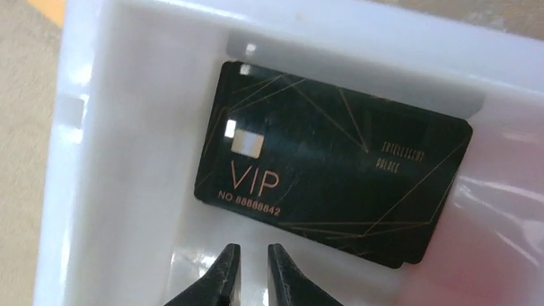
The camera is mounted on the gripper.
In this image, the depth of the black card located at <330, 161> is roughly 14 centimetres.
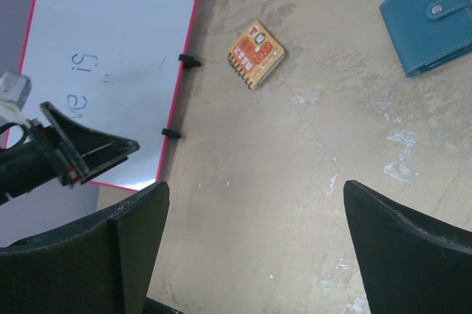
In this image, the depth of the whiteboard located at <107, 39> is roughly 57 centimetres.
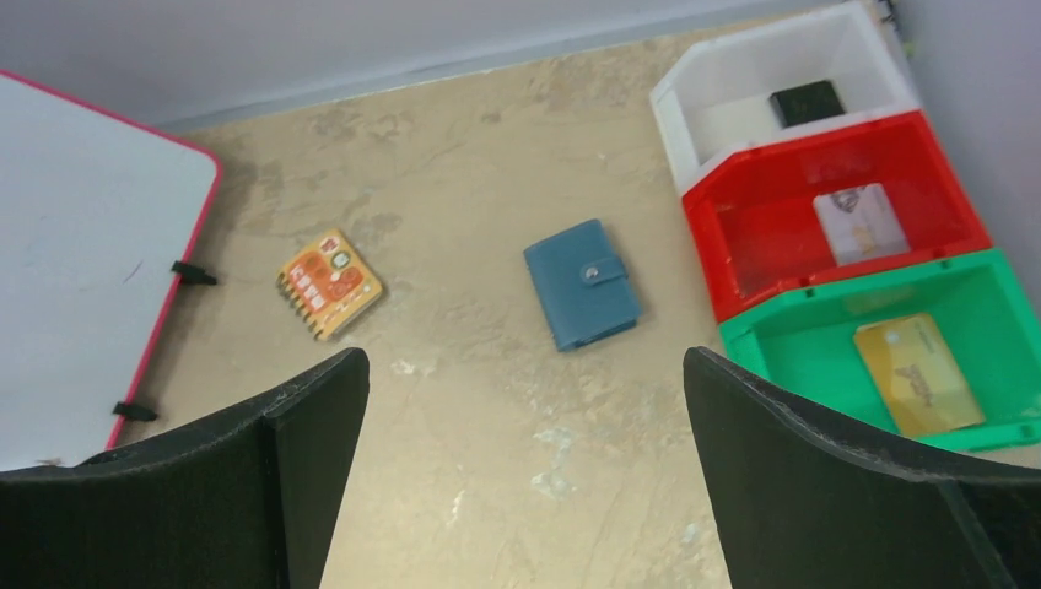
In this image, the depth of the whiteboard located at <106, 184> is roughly 54 centimetres.
